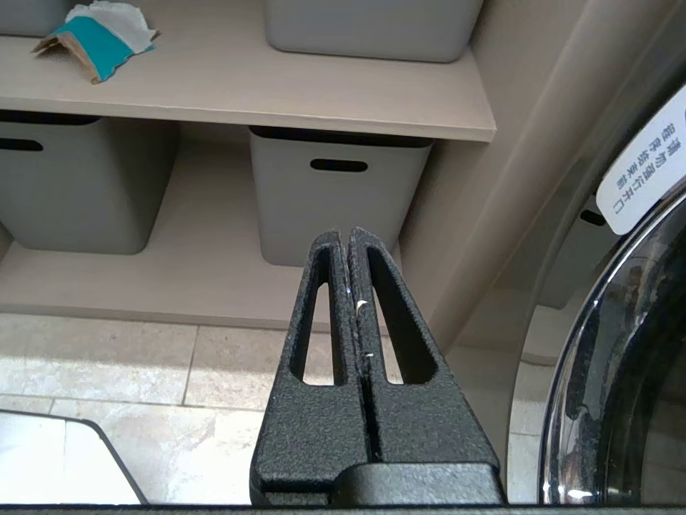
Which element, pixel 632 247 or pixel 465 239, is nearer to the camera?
pixel 632 247

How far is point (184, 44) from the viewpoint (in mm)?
551

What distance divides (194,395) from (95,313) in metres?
0.24

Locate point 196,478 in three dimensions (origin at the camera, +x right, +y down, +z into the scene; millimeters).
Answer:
(-217, 327, 657)

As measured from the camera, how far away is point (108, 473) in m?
0.43

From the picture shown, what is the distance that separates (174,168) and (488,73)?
0.71 metres

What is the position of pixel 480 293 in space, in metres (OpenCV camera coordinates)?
(0.190, 0.050, 0.652)

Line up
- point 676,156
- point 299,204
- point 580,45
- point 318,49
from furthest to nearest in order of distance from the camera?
point 299,204, point 318,49, point 580,45, point 676,156

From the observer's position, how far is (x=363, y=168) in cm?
69.8

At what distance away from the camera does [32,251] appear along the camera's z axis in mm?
833

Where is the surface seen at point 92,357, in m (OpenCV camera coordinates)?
(-0.437, 0.175, 0.764)

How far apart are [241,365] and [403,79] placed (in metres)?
0.53

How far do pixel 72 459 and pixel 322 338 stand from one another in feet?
1.59

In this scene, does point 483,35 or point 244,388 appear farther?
point 244,388

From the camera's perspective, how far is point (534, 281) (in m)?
0.45

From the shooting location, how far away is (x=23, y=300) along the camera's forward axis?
2.542ft

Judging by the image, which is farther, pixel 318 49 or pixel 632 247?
pixel 318 49

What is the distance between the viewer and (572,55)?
0.40 metres

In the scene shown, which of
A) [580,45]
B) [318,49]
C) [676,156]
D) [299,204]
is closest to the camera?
[676,156]

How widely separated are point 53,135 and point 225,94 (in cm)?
29.5

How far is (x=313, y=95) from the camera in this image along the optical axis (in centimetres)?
52.3

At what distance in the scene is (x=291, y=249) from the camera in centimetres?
84.6

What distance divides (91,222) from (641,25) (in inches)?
30.67
